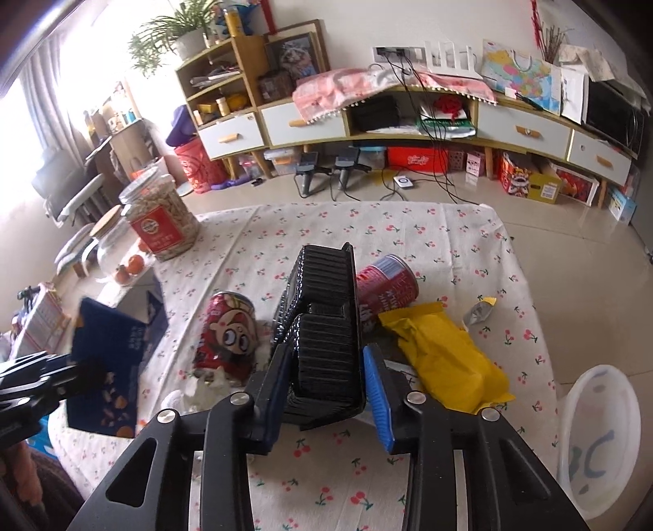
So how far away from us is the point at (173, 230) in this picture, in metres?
0.350

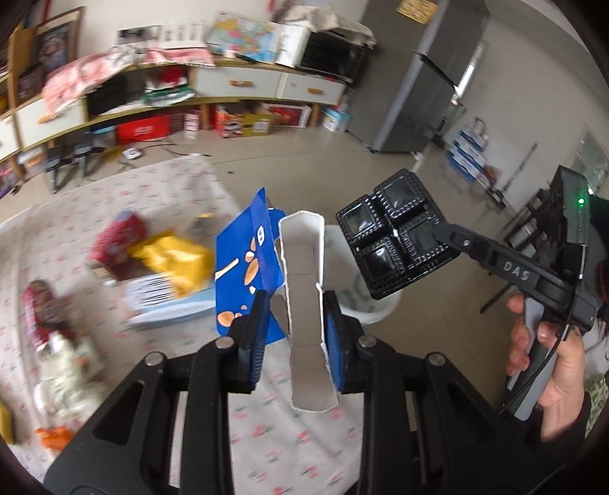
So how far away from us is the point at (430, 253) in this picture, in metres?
0.198

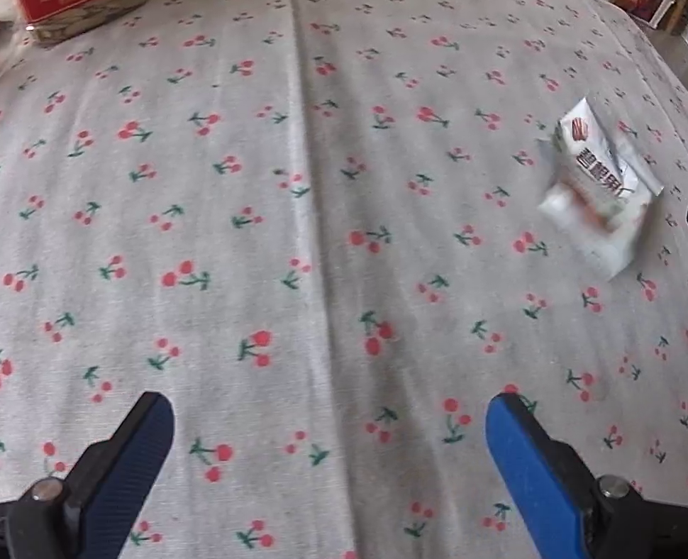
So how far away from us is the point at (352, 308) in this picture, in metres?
0.168

